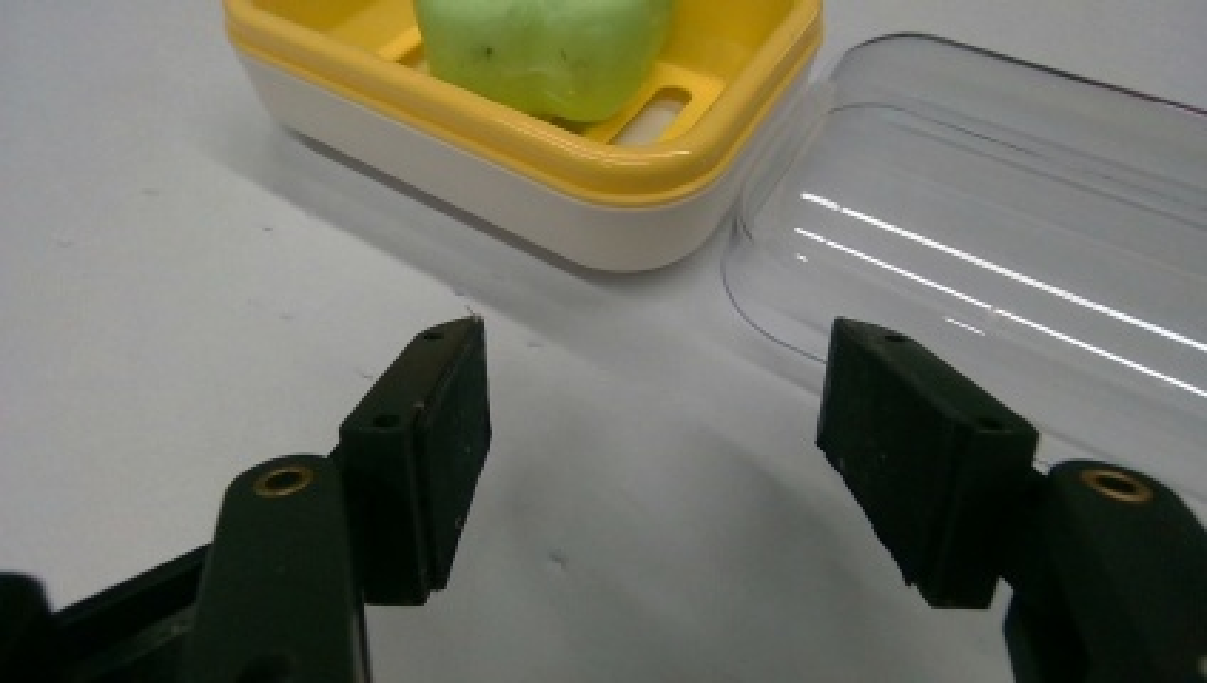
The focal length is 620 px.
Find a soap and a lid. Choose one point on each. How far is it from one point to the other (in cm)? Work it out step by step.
Soap: pixel (547, 49), depth: about 13.3 cm
Lid: pixel (997, 243), depth: about 14.9 cm
Offset in the image plane: about 11.4 cm
Depth offset = 14.9 - 13.3 = 1.6 cm
Total distance = sqrt(offset in the image plane^2 + depth offset^2) = sqrt(11.4^2 + 1.6^2) = 11.5 cm
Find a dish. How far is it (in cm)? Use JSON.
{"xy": [468, 157], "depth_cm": 12.7}
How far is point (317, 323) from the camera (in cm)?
13.6
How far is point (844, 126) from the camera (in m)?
0.173
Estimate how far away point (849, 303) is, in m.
0.139
